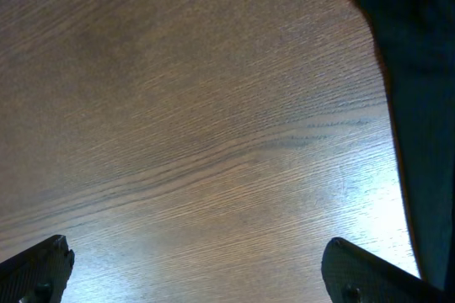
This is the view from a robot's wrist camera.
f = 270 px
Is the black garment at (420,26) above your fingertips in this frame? Yes.
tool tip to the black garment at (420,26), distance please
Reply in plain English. Close to 228 millimeters.
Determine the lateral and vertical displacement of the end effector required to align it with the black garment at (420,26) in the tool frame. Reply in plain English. Move 161 millimeters right and 71 millimeters up.
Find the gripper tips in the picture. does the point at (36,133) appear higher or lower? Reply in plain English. The point at (36,133) is higher in the picture.
